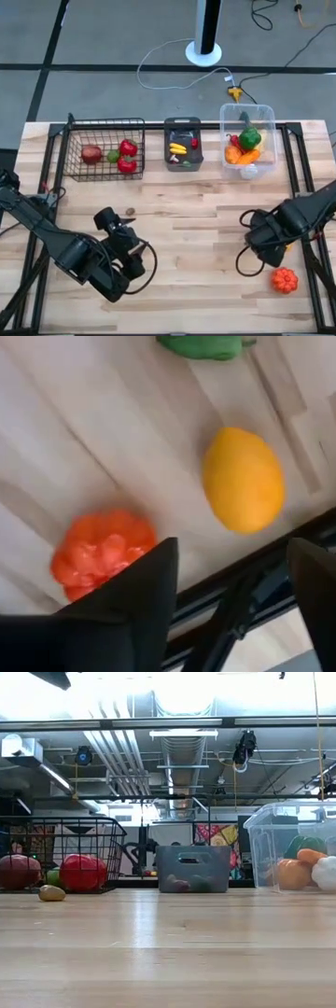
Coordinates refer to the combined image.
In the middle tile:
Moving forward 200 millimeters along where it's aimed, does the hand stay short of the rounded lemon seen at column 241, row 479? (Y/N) N
